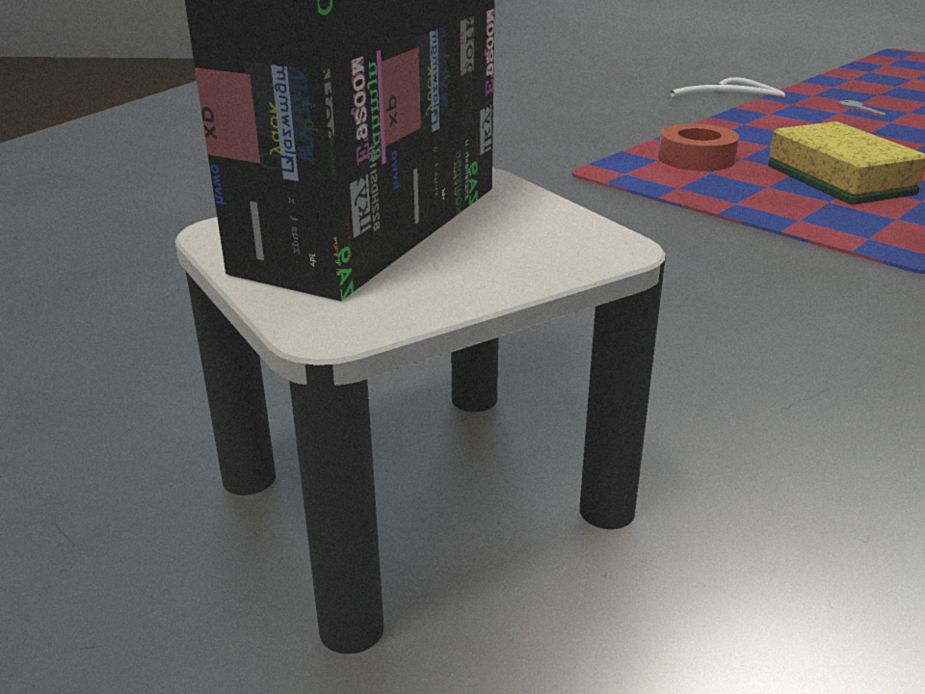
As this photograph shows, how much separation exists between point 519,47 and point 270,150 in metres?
0.881

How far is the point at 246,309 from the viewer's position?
24.2 cm

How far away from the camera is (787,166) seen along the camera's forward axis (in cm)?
64.0

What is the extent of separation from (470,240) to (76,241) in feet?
1.173

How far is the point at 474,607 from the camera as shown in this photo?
284 mm

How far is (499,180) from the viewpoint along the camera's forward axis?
33.2cm

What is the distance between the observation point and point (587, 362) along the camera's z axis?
1.367 feet

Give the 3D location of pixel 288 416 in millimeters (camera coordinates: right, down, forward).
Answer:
(-74, 30, 379)

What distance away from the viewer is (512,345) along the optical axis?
1.415 feet

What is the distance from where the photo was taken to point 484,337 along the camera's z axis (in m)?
0.240

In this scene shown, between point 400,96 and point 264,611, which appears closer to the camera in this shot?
point 400,96

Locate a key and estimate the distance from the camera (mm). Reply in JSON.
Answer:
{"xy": [859, 107], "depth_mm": 792}

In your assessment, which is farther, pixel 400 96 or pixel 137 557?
pixel 137 557

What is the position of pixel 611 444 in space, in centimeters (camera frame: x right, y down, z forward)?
(5.0, 3.3, 29.8)

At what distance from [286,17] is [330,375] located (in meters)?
0.086

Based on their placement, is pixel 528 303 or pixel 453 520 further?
pixel 453 520

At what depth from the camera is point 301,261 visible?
24.4 centimetres

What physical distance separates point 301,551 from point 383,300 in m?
0.109
